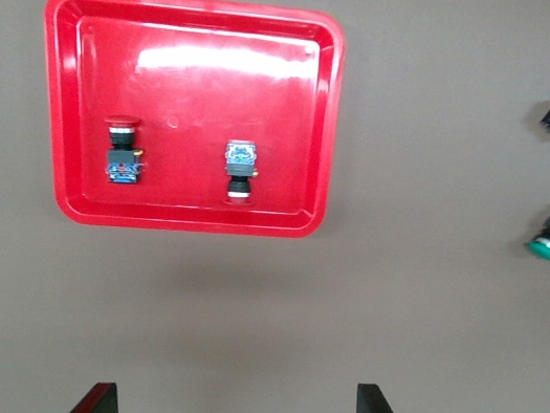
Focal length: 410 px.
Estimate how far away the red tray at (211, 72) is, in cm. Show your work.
True span ≈ 33.2 cm
Edge pixels: (51, 101), (334, 129)
Span in pixels = sqrt((334 - 51)^2 + (129 - 101)^2) = 284 px
Distance from the camera = focal length * true span / span in pixels = 410 * 33.2 / 284 = 47.9 cm
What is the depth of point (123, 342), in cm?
58.1
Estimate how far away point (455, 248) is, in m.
0.572
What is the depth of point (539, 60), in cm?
50.6
